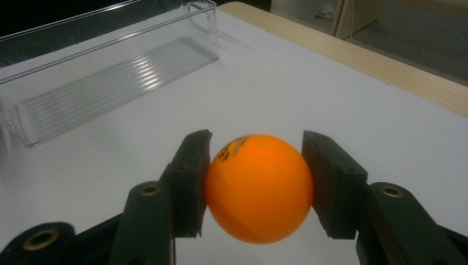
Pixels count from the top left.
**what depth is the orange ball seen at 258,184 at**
0.070 meters

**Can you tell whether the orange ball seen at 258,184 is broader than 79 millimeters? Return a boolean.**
False

